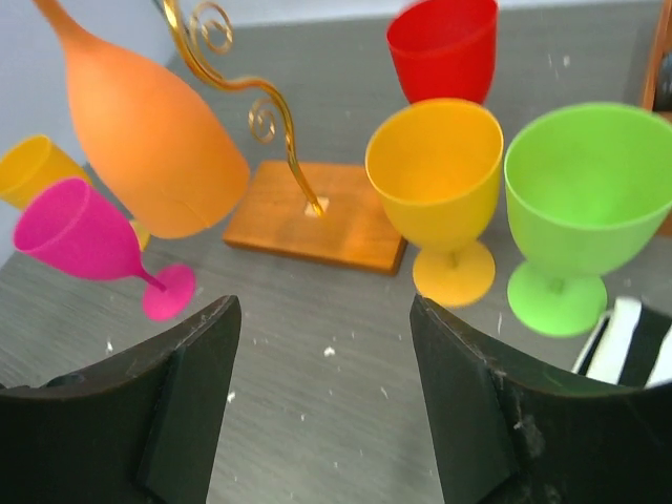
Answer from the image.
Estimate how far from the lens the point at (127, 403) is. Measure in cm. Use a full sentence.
By my estimate, the point at (127, 403) is 7.0 cm from the camera.
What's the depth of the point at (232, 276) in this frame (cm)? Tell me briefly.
The point at (232, 276) is at a depth of 47.5 cm.
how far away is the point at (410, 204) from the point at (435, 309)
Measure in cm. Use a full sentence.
The estimated distance from the point at (410, 204) to the point at (435, 309) is 12.5 cm.
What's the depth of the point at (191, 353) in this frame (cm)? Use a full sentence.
The camera is separated from the point at (191, 353) by 10.0 cm.
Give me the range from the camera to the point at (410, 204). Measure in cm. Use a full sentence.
The estimated depth of the point at (410, 204) from the camera is 24.0 cm.
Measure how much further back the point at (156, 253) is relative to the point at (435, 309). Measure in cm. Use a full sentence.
From the camera, the point at (156, 253) is more distant than the point at (435, 309) by 41.4 cm.
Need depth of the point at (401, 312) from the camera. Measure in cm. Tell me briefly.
The scene depth at the point at (401, 312) is 38.4 cm.
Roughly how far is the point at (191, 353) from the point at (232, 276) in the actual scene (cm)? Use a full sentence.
Going straight from the point at (191, 353) to the point at (232, 276) covers 38.3 cm.
